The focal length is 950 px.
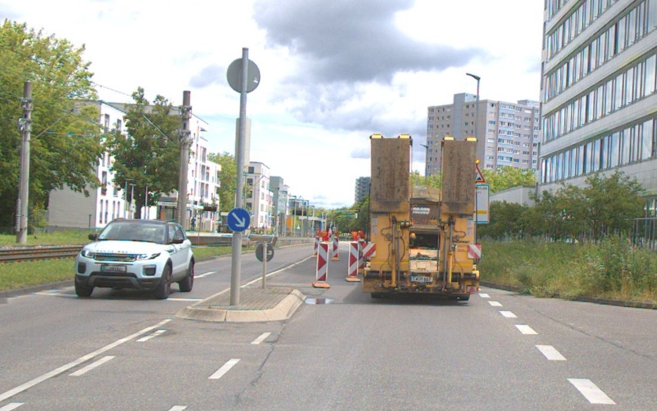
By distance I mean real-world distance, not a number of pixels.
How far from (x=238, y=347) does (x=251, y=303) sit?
5.20 m

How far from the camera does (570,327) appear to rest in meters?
16.0

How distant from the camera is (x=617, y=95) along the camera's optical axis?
57.0 metres

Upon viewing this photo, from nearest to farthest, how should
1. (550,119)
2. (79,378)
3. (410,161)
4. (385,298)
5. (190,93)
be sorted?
1. (79,378)
2. (410,161)
3. (385,298)
4. (190,93)
5. (550,119)

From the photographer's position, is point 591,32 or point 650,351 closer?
point 650,351

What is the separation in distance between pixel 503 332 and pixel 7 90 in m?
63.6

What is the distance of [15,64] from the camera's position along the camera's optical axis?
8112 cm

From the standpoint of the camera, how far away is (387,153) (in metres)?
20.1

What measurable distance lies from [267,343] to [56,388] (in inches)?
172

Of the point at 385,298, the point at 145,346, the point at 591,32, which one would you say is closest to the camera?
the point at 145,346

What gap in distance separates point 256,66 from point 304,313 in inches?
173

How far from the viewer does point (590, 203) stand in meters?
33.0

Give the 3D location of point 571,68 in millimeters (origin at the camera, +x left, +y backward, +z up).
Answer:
(-17960, -69531, 9638)

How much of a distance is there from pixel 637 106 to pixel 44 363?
46201mm

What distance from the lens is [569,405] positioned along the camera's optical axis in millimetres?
8585

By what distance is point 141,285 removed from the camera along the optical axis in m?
20.7

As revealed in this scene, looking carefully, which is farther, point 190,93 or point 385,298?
point 190,93

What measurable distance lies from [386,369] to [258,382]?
168 cm

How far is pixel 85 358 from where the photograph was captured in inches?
446

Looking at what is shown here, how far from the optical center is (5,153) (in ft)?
243

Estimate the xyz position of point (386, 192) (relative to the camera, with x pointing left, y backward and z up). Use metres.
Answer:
(-1.22, -20.08, 0.25)

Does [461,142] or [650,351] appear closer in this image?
[650,351]

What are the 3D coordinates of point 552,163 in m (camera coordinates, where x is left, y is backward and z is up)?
(-17.83, -74.84, 3.17)
